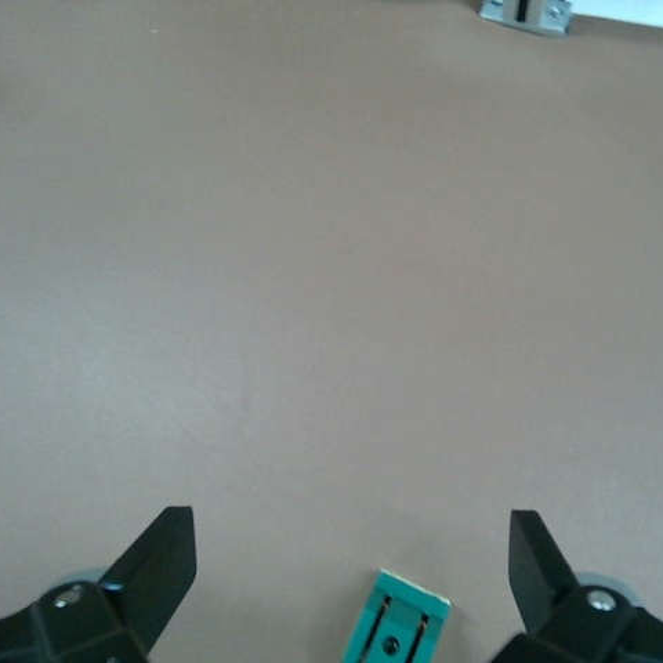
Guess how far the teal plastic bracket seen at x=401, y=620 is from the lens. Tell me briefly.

I'd say 27.2cm.

